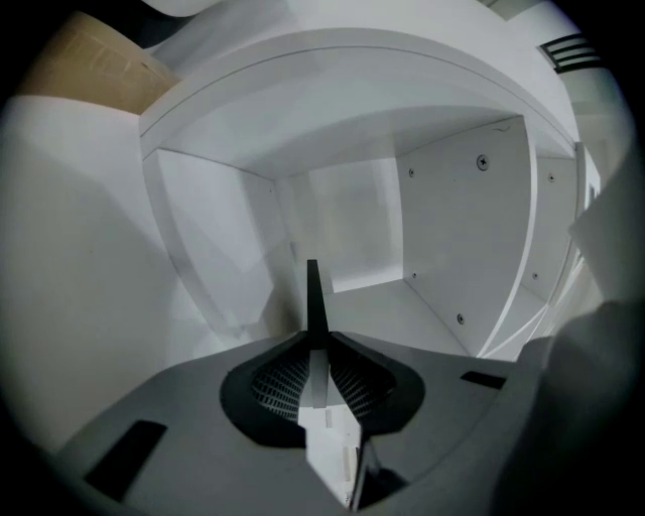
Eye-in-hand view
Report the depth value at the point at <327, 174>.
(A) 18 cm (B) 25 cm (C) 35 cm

B

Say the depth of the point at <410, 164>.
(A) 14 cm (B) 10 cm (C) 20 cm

C

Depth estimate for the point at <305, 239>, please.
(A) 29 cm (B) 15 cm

A

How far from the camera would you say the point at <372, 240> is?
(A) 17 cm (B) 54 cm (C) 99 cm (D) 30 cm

D

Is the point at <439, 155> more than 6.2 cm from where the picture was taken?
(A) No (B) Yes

B

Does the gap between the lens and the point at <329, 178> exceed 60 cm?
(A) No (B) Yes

A

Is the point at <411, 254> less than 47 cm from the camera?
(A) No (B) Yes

B

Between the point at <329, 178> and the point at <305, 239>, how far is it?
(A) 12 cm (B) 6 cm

A

